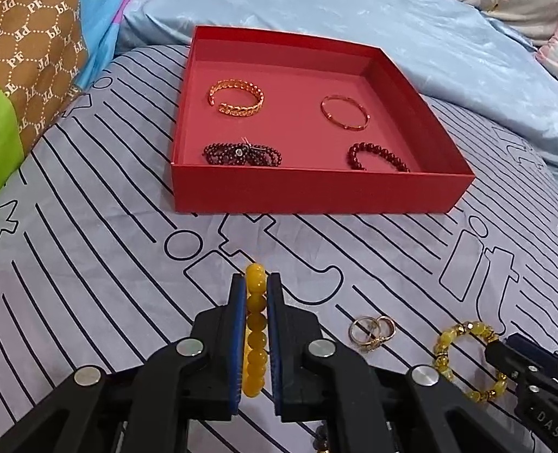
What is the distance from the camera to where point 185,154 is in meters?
0.269

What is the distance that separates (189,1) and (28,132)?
318 millimetres

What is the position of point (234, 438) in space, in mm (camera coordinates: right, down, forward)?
(-22, 118, 157)

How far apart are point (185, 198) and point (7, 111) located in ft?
0.588

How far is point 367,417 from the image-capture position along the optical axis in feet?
0.196

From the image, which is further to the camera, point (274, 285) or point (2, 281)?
point (2, 281)

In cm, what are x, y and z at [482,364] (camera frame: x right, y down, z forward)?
(15.5, 10.7, 20.4)

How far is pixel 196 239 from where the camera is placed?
22.6 cm

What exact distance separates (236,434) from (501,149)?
46.4cm

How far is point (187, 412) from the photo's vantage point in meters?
0.069

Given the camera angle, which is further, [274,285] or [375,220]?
[375,220]

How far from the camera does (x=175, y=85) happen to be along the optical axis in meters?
0.331

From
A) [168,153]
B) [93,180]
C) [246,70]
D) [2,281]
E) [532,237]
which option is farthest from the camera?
[246,70]

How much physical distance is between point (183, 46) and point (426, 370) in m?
0.449

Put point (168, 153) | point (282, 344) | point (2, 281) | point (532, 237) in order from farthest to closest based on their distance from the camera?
1. point (532, 237)
2. point (168, 153)
3. point (2, 281)
4. point (282, 344)

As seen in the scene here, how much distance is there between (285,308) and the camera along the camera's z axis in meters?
0.102

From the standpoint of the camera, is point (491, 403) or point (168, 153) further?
point (168, 153)

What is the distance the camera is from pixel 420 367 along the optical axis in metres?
0.073

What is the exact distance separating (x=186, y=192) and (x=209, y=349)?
5.97 inches

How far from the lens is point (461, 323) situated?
8.73 inches

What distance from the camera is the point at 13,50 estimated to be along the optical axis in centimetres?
19.8

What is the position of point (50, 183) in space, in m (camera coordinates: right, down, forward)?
(-0.182, -0.031, 0.221)

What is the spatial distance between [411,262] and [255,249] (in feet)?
0.399
